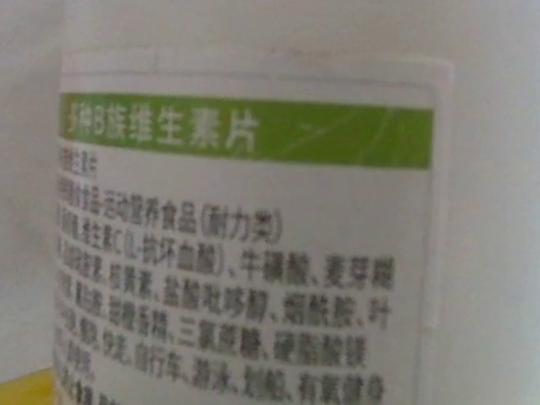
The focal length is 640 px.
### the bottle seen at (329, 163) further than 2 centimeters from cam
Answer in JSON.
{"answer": true}

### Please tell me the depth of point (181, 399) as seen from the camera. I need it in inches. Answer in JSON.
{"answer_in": 1.8}

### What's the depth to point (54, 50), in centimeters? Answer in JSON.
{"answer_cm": 35.7}

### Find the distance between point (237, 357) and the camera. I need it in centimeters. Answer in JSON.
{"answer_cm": 4.4}

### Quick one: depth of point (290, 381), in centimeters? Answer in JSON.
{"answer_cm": 4.3}

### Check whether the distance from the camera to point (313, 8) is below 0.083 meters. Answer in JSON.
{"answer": true}

